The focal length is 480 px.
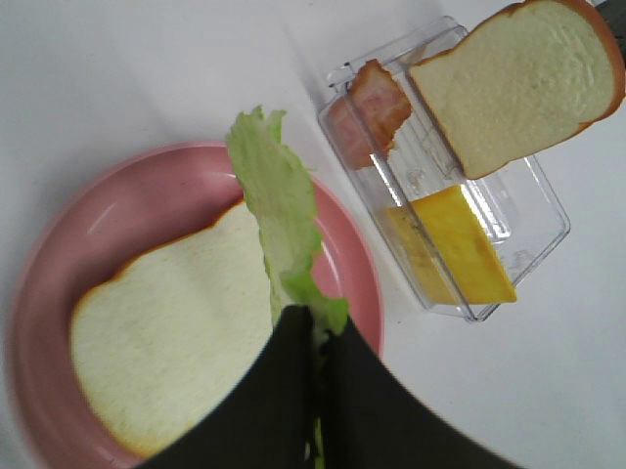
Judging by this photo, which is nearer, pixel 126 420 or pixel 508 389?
pixel 126 420

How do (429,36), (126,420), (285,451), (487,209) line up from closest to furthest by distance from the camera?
(285,451) → (126,420) → (429,36) → (487,209)

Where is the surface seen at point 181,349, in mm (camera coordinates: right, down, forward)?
(-68, 72, 254)

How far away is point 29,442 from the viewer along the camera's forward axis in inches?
8.70

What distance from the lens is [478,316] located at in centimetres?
32.4

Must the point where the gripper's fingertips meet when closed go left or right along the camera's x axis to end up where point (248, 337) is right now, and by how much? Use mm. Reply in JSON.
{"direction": "left", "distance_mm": 35}

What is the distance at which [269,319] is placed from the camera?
28.1cm

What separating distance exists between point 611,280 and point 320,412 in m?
0.48

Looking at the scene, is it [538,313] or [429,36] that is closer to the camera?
[429,36]

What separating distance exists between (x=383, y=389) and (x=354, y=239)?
0.777 feet

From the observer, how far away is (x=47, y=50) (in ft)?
0.91

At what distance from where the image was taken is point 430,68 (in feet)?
1.25

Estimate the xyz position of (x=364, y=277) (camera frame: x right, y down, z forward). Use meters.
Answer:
(0.035, 0.043, 0.319)

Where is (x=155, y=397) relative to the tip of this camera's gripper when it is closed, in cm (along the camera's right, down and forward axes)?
(-7.9, 6.2, 12.6)

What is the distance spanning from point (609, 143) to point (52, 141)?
20.73 inches

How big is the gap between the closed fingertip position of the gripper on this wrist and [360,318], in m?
0.20

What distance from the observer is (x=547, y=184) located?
15.05 inches

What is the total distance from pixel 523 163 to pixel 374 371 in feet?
1.13

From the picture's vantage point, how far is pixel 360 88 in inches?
11.69

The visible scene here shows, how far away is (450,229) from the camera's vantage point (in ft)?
0.99

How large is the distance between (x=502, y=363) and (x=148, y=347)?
286mm

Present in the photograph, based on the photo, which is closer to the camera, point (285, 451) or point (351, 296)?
point (285, 451)

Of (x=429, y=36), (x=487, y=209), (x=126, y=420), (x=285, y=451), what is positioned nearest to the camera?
(x=285, y=451)

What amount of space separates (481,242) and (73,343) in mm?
230

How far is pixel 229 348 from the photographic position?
266 mm

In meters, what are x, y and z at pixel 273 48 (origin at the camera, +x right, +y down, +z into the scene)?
(-0.027, -0.118, 0.348)

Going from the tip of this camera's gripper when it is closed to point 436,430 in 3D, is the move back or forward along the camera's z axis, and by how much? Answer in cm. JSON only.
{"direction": "back", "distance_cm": 5.3}
